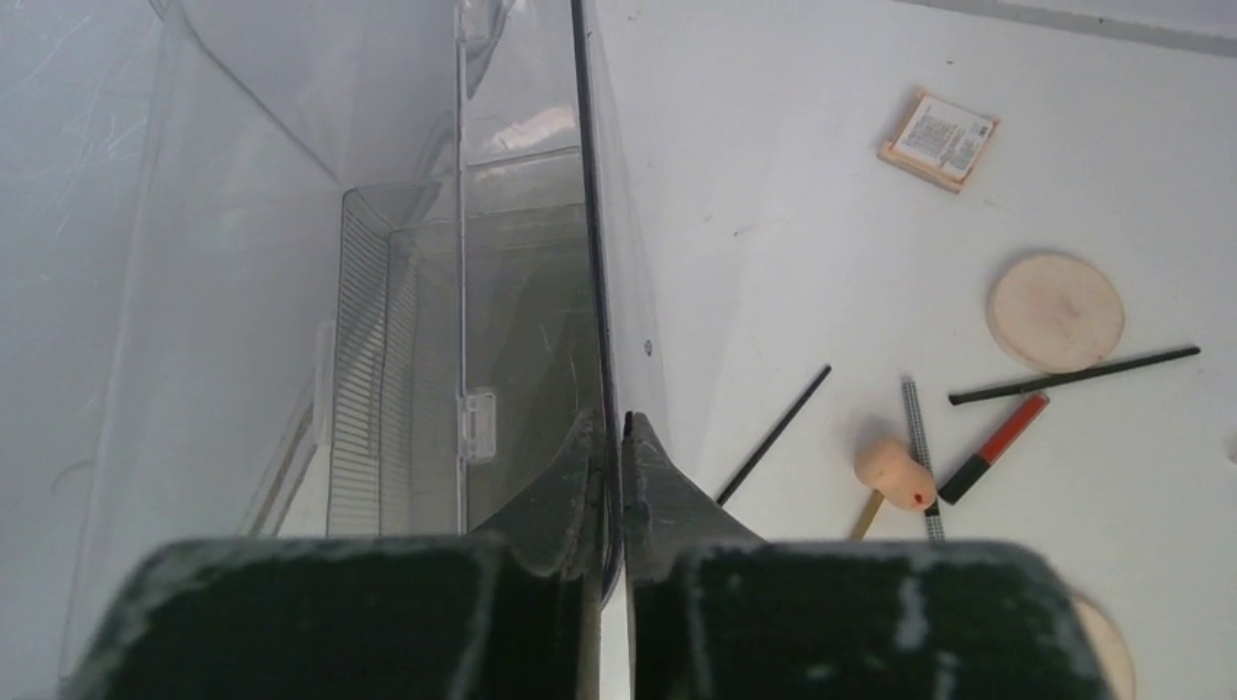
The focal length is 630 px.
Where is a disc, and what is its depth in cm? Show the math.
Pixel: (1053, 302)
Edge pixels: (1011, 269), (1102, 360)
Apparent size = sqrt((1102 - 1011)^2 + (360 - 269)^2) = 129 px
True size ≈ 8.7 cm
Depth = focal length * true size / apparent size = 630 * 8.7 / 129 = 42.5 cm
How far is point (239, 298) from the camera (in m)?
0.421
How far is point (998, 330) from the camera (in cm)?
45.6
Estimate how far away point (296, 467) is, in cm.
42.9
